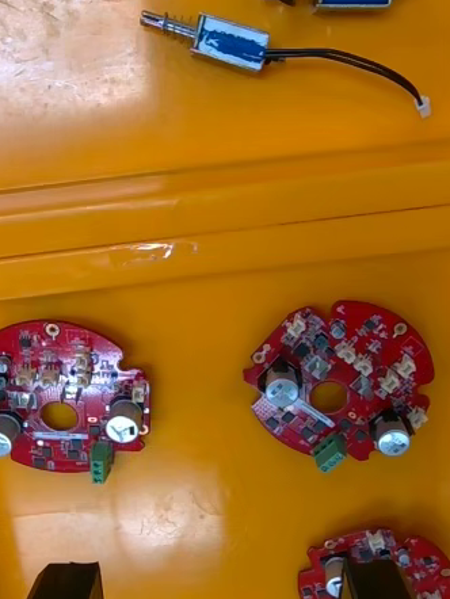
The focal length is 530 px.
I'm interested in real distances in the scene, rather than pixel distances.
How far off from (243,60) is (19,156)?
0.106 meters

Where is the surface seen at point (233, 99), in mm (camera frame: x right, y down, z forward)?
(4, -87, 238)

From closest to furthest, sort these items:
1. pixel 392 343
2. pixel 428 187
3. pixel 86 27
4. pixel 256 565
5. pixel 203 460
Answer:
pixel 428 187
pixel 86 27
pixel 392 343
pixel 203 460
pixel 256 565

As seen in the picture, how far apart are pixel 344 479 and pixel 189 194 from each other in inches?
7.46

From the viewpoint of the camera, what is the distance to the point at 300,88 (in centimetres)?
23.8

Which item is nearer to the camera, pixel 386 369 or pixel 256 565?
pixel 386 369

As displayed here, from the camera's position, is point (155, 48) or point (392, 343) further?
point (392, 343)

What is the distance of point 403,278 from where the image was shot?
10.27 inches

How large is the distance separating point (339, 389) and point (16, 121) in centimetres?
19.8

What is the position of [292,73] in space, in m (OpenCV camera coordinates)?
(0.029, -0.098, 0.236)

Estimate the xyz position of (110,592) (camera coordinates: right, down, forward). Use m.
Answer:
(-0.068, 0.176, 0.308)

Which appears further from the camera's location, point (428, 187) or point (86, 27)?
point (86, 27)

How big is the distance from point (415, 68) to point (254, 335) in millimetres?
141

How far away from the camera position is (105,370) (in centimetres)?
25.7

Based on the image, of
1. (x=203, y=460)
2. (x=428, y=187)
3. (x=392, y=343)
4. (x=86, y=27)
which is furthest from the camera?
(x=203, y=460)

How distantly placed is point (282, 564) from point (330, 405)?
0.108 meters

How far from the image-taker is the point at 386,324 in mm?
253

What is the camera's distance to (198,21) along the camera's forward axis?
0.220 m

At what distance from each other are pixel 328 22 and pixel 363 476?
8.93 inches

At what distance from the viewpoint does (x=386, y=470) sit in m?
0.291

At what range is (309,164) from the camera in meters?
0.223

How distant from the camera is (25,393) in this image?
260 millimetres

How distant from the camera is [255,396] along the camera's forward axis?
0.900ft
